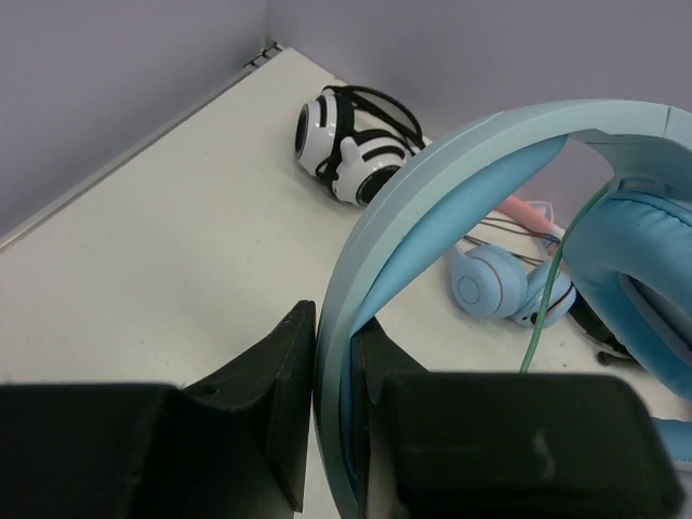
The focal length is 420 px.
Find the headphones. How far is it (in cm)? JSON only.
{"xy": [351, 161], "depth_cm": 46.2}
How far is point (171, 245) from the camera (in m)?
0.449
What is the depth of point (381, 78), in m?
0.603
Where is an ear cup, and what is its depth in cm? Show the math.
Location: (487, 276)
Endpoints: (451, 281), (526, 281)
Size in pixels = 526 - 451 = 75 px
Physical size: about 8.0 cm
Depth = focal length * physical size / size in pixels = 420 * 8.0 / 75 = 44.8 cm
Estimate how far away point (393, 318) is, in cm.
47.9
